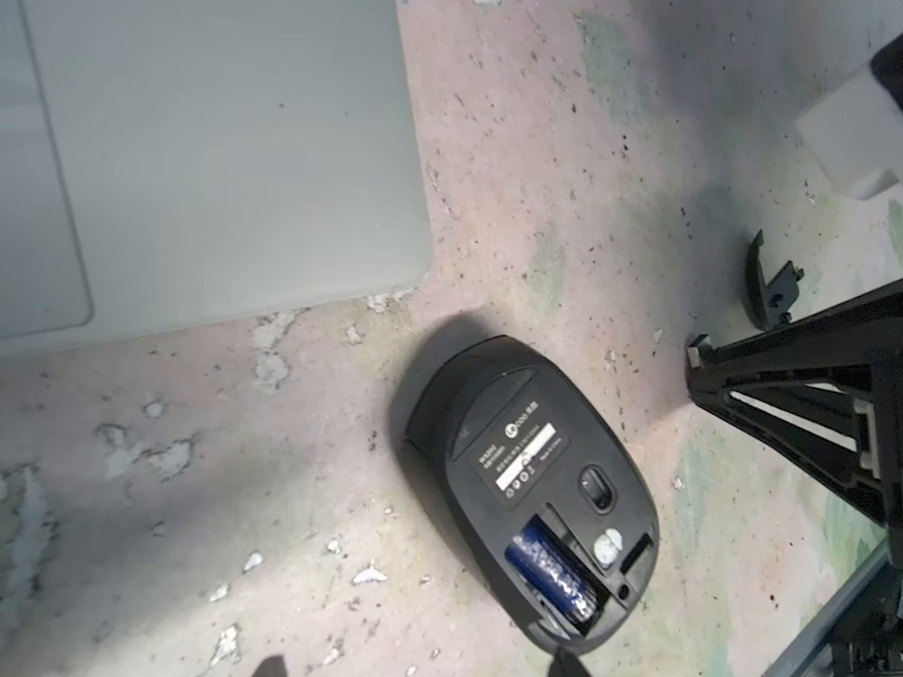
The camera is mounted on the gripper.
**Determine whether the silver-grey laptop must move left or right to become horizontally centred in the image.**
Right

**Would a person carrying the silver-grey laptop over to the blue battery have to move it toward the right or the left side of the photo?**
Right

**If the gripper travels 2.2 cm the way it's pointing, do its fingertips pass the point level with the blue battery?**
No

**Is the blue battery farther from the camera or closer to it than the silver-grey laptop?**
Farther

**In the image, is the blue battery up or down from the silver-grey laptop?**
Down

